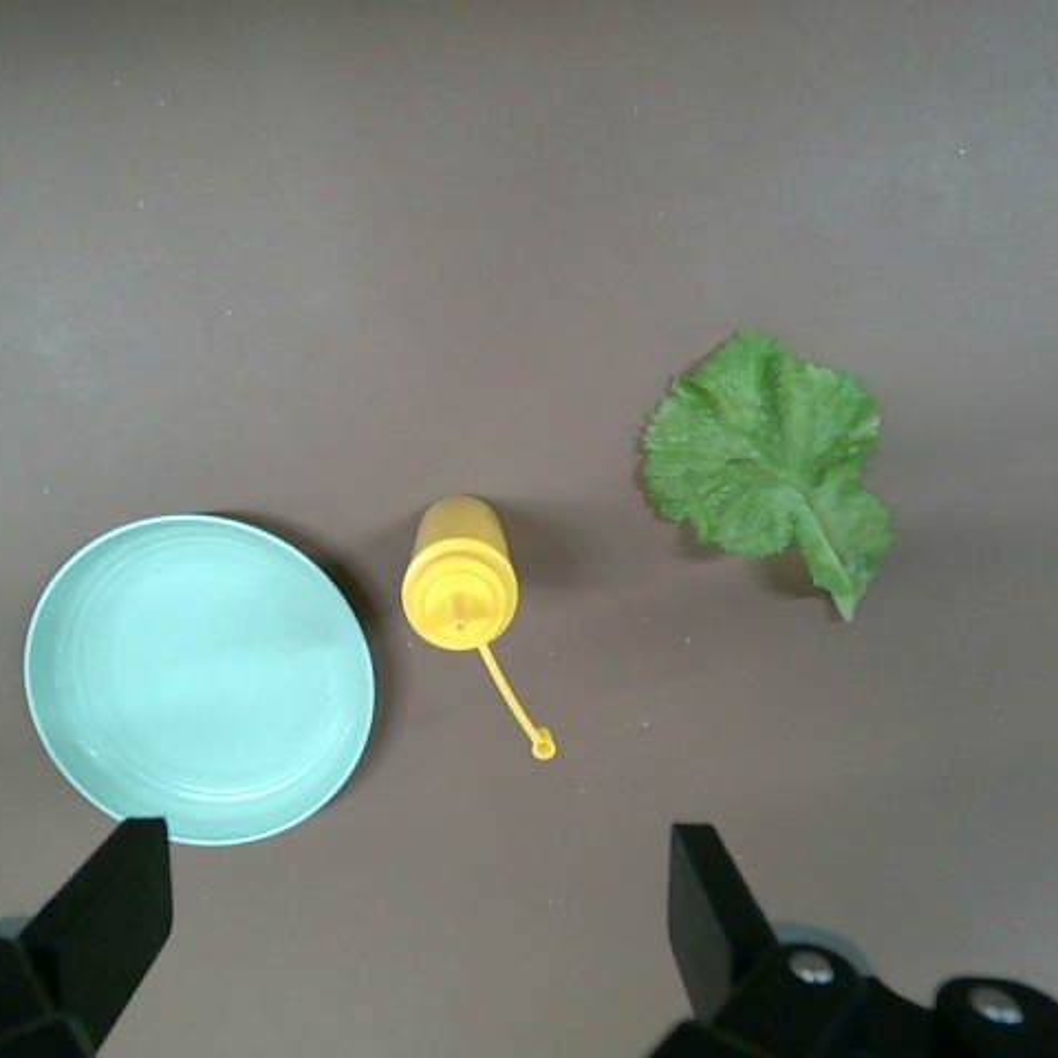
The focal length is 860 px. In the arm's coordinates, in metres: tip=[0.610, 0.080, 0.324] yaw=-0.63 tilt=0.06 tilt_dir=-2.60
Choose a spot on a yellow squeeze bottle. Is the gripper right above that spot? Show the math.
Yellow squeeze bottle: pixel (461, 583)
Spot straight below the gripper: (462, 606)
Offset right in the image: about -0.001 m
Offset up in the image: about 0.009 m
Image right, in the arm's axes = (cos(yaw), sin(yaw)) = (cos(-0.63), sin(-0.63)) = (0.808, -0.589)
Image up, in the arm's axes = (-sin(yaw), cos(yaw)) = (0.589, 0.808)
Move = offset right * image right + offset up * image up = -0.001 * (0.808, -0.589) + 0.009 * (0.589, 0.808) = (0.004, 0.008) m
Target = tip + move = (0.610, 0.080) + (0.004, 0.008) = (0.614, 0.088) m
Length of the move = sqrt(0.004^2 + 0.008^2) = 0.009 m
Lined up (within 0.02 m)? 0.009 < 0.02, so yes
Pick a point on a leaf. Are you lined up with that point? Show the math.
Leaf: pixel (759, 439)
Spot straight below the gripper: (462, 606)
Offset right in the image: about 0.156 m
Offset up in the image: about 0.056 m
Image right, in the arm's axes = (cos(yaw), sin(yaw)) = (cos(-0.63), sin(-0.63)) = (0.808, -0.589)
Image up, in the arm's axes = (-sin(yaw), cos(yaw)) = (0.589, 0.808)
Move = offset right * image right + offset up * image up = 0.156 * (0.808, -0.589) + 0.056 * (0.589, 0.808) = (0.159, -0.047) m
Target = tip + move = (0.610, 0.080) + (0.159, -0.047) = (0.769, 0.033) m
Length of the move = sqrt(0.159^2 + (-0.047)^2) = 0.166 m
Lined up (within 0.02 m)? 0.166 >= 0.02, so no
